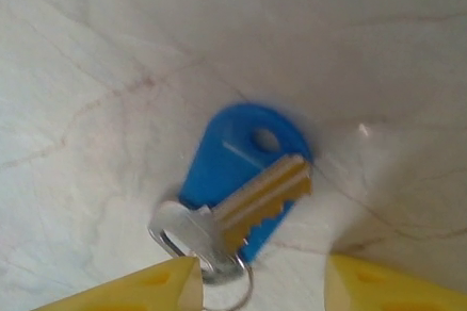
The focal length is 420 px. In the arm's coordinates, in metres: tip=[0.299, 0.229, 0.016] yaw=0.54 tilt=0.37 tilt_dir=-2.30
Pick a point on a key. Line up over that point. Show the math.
Key: at (262, 198)
Spot straight below the gripper: (271, 255)
Gap right in the picture: about -0.001 m
Gap up in the picture: about 0.022 m
Picture right, in the arm's axes = (cos(yaw), sin(yaw)) = (cos(0.54), sin(0.54)) = (0.858, 0.514)
Picture up, in the arm's axes = (-sin(yaw), cos(yaw)) = (-0.514, 0.858)
Move = gap right * picture right + gap up * picture up = -0.001 * (0.858, 0.514) + 0.022 * (-0.514, 0.858) = (-0.012, 0.018) m
Goal = tip + move = (0.299, 0.229) + (-0.012, 0.018) = (0.287, 0.247) m
Length of the move = sqrt((-0.012)^2 + 0.018^2) = 0.022 m
Lined up already (within 0.02 m)? 0.022 >= 0.02, so no
